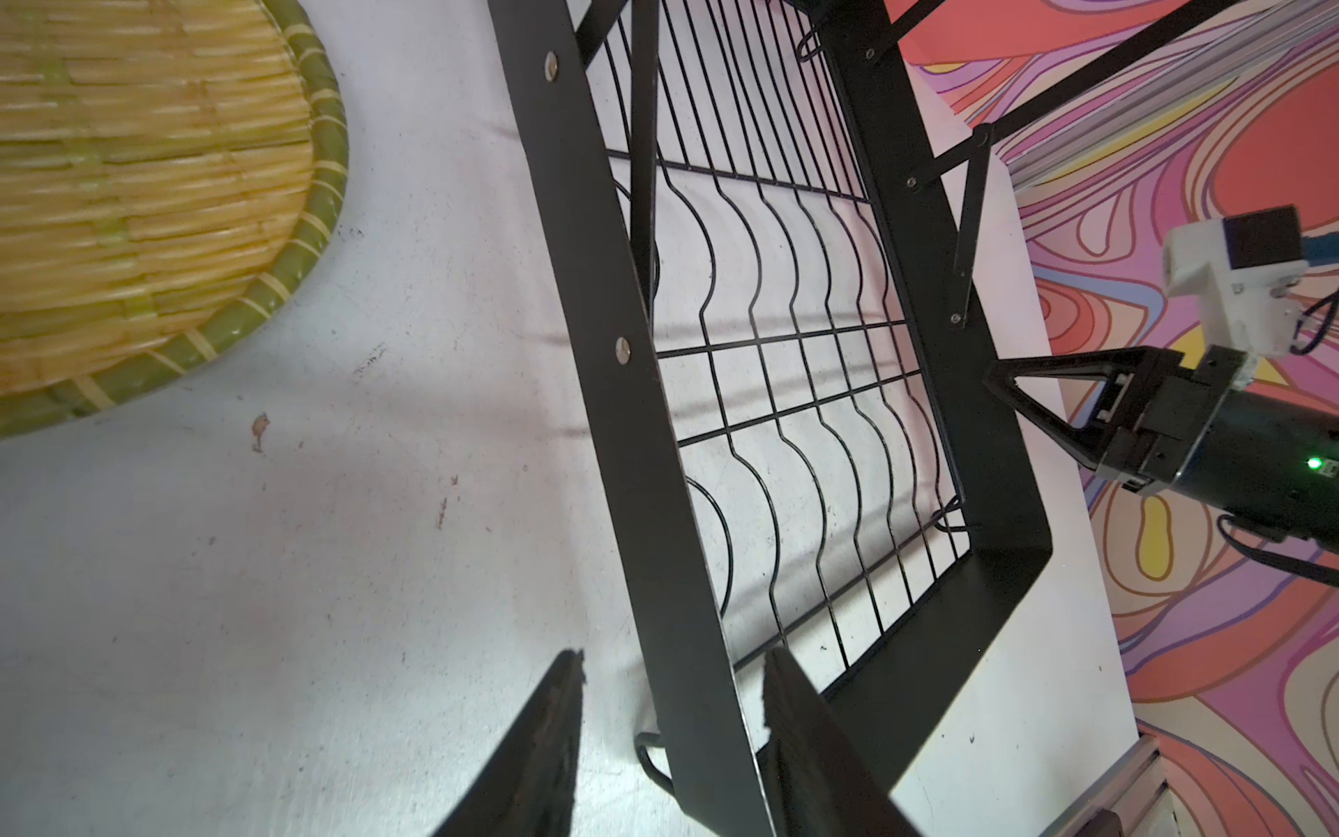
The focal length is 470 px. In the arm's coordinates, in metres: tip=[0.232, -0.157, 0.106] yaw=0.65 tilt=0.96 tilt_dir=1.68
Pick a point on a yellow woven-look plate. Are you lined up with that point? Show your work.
Yellow woven-look plate: at (174, 132)
Spot straight below the gripper: (509, 633)
Gap right in the image ≈ -0.114 m
Gap up in the image ≈ 0.134 m
Image right, in the arm's axes = (cos(yaw), sin(yaw)) = (cos(0.65), sin(0.65)) = (0.796, 0.605)
Image up, in the arm's axes = (-sin(yaw), cos(yaw)) = (-0.605, 0.796)
Move = gap right * image right + gap up * image up = -0.114 * (0.796, 0.605) + 0.134 * (-0.605, 0.796) = (-0.172, 0.038) m
Goal = tip + move = (0.232, -0.157) + (-0.172, 0.038) = (0.060, -0.119) m
Length of the move = sqrt((-0.172)^2 + 0.038^2) = 0.176 m
Lined up (within 0.02 m)? 0.176 >= 0.02, so no
